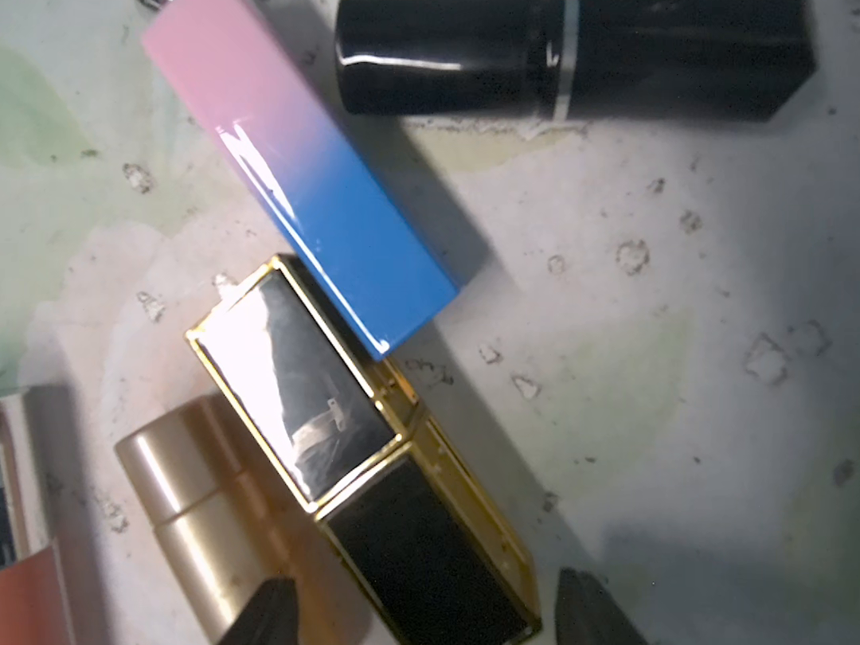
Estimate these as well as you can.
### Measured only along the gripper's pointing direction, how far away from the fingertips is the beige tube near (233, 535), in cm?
0.8 centimetres

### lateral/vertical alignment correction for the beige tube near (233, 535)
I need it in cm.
3.4 centimetres left, 0.5 centimetres up

